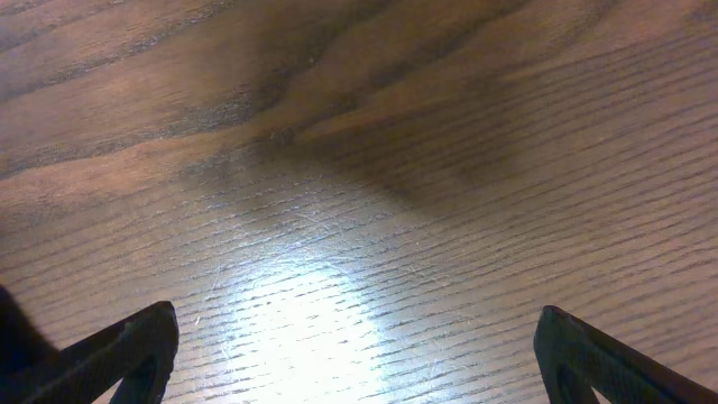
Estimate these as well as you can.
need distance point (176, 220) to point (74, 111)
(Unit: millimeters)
~56 millimetres
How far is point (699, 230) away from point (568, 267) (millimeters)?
~50 millimetres
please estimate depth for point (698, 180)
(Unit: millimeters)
~135 millimetres
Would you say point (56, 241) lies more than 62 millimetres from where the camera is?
yes
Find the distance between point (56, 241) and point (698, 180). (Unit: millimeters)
~251 millimetres
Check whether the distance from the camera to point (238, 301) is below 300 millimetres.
yes
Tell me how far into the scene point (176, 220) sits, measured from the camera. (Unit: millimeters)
~143 millimetres
